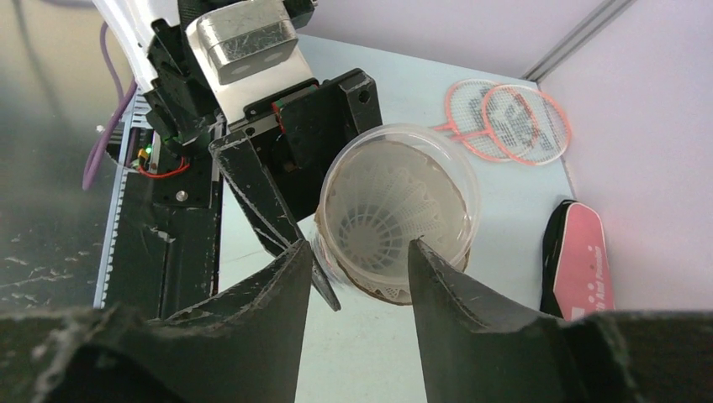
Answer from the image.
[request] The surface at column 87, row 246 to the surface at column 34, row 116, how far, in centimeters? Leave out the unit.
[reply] 19.7
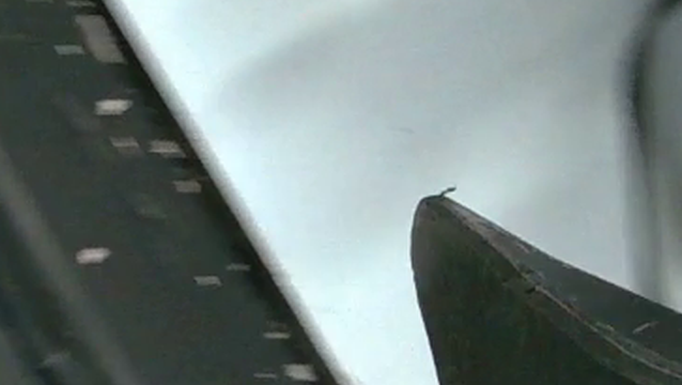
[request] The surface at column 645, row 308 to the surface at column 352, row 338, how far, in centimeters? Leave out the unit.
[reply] 12.3
